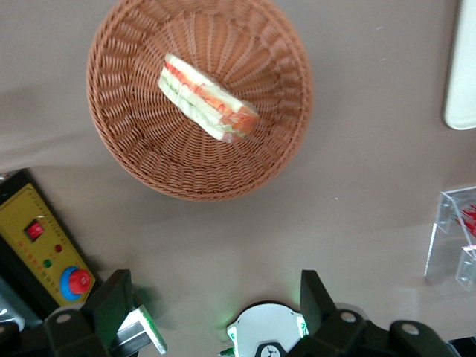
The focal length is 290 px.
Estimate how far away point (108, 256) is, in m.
0.563
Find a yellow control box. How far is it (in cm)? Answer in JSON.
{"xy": [41, 249], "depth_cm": 45.3}
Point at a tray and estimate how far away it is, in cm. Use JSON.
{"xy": [462, 67], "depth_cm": 42.2}
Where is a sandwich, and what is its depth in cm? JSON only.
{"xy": [207, 98], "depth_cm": 33.1}
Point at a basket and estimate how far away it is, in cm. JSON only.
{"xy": [141, 160], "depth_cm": 43.1}
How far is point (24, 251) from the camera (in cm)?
42.2
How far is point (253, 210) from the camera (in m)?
0.528
